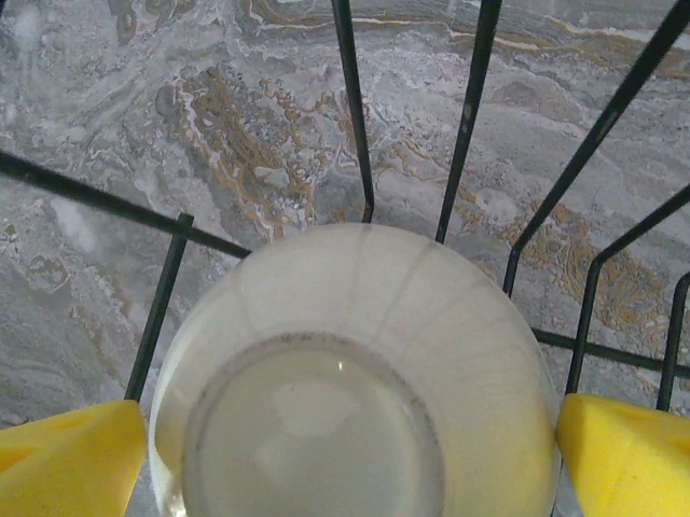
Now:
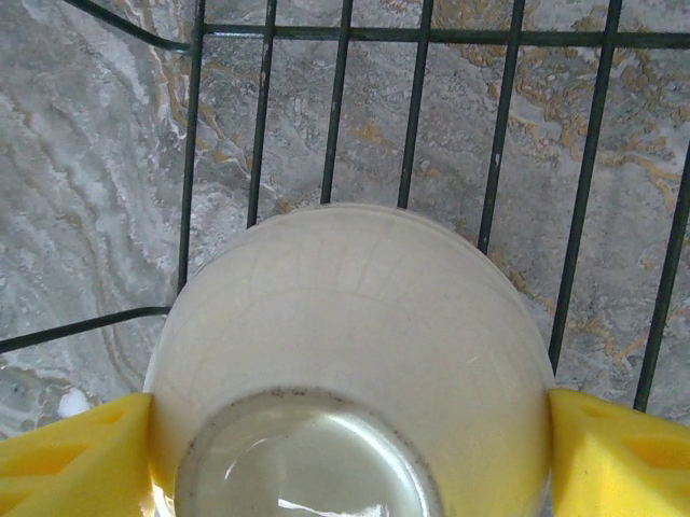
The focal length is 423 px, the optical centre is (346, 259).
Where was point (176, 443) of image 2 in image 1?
moved
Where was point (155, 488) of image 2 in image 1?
moved
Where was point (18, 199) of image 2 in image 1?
[94, 389]
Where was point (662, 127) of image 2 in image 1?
out of view
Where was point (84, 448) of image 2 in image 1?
on the gripper
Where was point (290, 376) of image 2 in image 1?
moved
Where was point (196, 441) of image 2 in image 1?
moved
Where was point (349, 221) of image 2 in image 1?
moved
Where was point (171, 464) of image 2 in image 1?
moved
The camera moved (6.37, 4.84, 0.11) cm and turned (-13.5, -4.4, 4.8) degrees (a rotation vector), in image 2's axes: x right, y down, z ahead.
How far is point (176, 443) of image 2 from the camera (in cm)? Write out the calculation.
Same point in image 1: it moved, so can't triangulate
Estimated depth: about 7.6 cm
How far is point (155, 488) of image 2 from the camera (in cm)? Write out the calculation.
Same point in image 1: it moved, so can't triangulate
Estimated depth: about 8.2 cm
